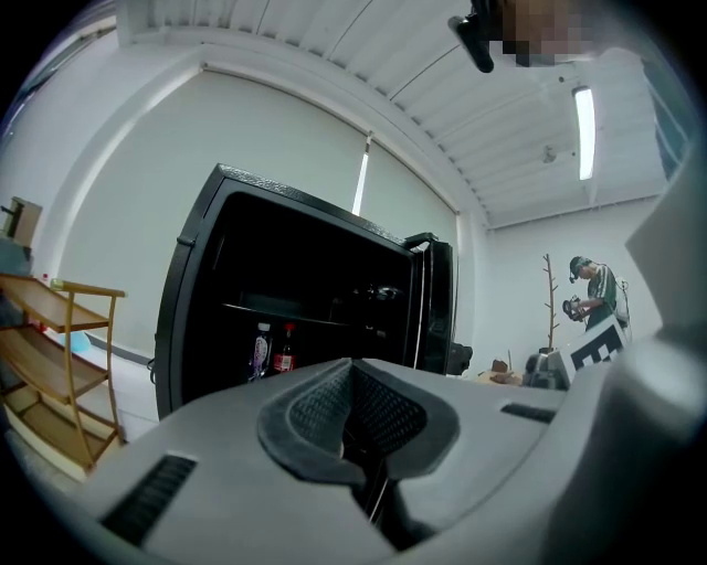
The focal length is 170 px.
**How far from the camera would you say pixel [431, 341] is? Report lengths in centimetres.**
25.2

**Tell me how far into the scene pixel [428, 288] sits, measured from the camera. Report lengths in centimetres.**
27.7

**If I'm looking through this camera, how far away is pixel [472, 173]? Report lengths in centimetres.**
186.8

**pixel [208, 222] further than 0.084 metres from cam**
yes

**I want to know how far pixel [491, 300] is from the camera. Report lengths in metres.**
2.333

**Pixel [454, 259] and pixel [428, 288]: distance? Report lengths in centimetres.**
223.8

